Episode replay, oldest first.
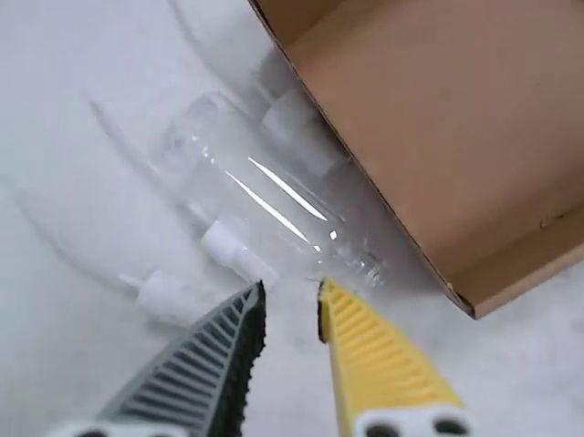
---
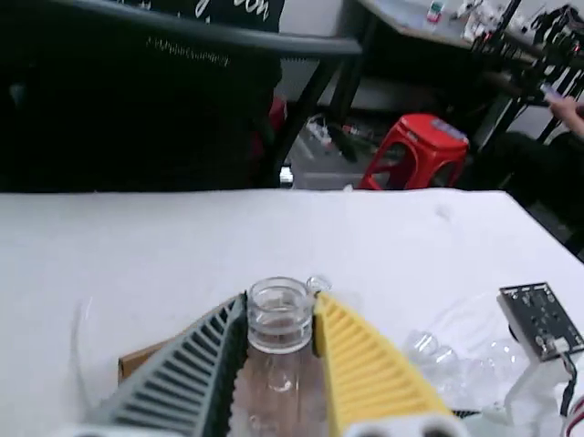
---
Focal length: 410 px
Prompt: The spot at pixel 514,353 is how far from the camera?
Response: Approximately 410 mm.

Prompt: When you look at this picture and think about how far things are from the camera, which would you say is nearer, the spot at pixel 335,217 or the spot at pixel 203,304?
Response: The spot at pixel 203,304 is closest.

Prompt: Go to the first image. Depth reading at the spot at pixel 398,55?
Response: Around 203 mm.

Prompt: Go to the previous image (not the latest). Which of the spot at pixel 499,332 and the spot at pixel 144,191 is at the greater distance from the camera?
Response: The farther one is the spot at pixel 144,191.

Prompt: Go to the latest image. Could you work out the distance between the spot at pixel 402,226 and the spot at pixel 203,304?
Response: ~264 mm

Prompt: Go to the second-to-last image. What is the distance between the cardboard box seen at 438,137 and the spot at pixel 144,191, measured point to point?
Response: About 155 mm apart.

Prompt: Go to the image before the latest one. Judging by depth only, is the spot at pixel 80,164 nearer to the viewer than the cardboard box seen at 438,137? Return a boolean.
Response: False

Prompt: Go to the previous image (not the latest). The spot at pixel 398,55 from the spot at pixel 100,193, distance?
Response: About 173 mm.

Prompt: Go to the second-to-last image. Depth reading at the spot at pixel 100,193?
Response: It's roughly 228 mm from the lens.

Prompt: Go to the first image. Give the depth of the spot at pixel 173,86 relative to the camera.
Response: About 224 mm.

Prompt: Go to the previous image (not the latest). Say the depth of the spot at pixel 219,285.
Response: 213 mm or so.

